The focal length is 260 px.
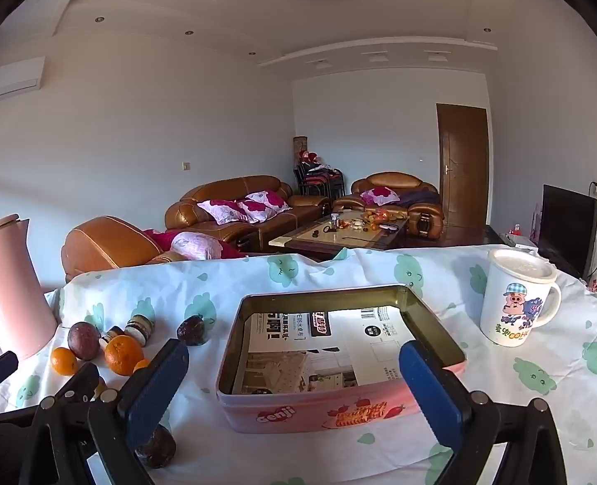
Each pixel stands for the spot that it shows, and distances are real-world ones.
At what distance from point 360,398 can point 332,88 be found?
4974 mm

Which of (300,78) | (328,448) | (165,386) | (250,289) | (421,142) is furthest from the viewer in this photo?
(300,78)

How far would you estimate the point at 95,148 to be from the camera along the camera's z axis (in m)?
1.694

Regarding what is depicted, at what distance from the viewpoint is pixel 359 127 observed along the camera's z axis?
410.7 cm

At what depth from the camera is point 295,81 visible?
14.224 feet

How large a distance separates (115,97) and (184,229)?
1629 mm

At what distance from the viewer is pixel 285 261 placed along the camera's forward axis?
35.3 cm

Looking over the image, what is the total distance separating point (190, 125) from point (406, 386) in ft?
10.608

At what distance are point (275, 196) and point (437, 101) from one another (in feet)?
10.570

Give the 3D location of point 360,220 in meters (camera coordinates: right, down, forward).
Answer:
(0.539, -0.195, 2.179)

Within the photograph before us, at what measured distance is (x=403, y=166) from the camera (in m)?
3.962

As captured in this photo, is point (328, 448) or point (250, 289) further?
point (250, 289)

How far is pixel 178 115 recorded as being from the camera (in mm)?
2467

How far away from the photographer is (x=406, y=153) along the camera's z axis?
388.0cm

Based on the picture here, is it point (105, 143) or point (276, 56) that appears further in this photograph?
point (276, 56)

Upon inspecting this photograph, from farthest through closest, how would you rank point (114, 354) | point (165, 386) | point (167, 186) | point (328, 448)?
point (167, 186)
point (114, 354)
point (328, 448)
point (165, 386)

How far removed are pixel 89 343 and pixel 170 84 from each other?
310.7 cm

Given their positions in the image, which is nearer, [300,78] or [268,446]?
[268,446]

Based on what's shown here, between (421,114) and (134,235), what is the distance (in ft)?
14.367

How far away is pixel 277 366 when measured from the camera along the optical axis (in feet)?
0.772

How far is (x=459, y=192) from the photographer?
3658 millimetres

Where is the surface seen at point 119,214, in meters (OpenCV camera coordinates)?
(-1.728, -0.319, 2.028)

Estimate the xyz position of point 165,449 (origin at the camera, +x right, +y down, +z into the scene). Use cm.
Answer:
(-9.7, 14.6, 11.9)
